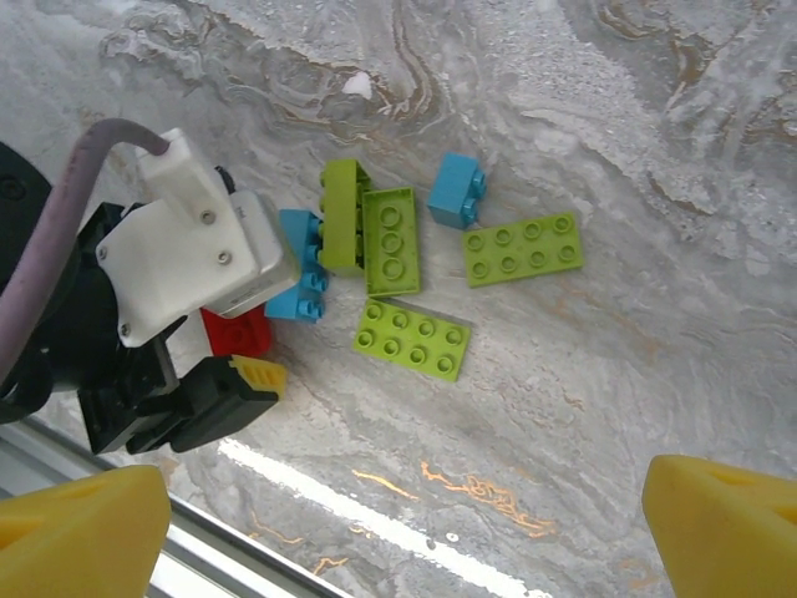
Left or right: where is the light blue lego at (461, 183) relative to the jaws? Right.
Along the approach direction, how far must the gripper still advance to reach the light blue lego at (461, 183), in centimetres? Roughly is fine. 19 centimetres.
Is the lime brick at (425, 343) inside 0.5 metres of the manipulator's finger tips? Yes.
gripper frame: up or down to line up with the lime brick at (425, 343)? Down.
